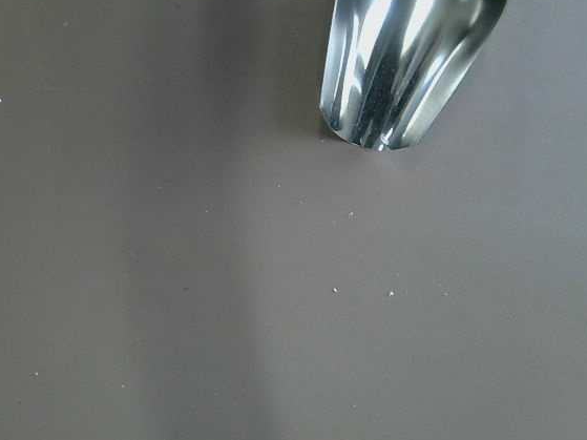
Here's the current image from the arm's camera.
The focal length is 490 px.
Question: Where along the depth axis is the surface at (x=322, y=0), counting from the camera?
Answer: 32.3 cm.

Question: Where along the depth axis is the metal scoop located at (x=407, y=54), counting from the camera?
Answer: 30.4 cm.

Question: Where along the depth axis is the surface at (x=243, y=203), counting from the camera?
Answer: 34.0 cm.

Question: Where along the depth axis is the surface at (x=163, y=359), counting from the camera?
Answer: 35.6 cm.

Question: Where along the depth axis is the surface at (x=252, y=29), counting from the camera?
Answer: 32.6 cm.

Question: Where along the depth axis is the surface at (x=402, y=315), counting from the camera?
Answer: 34.8 cm.

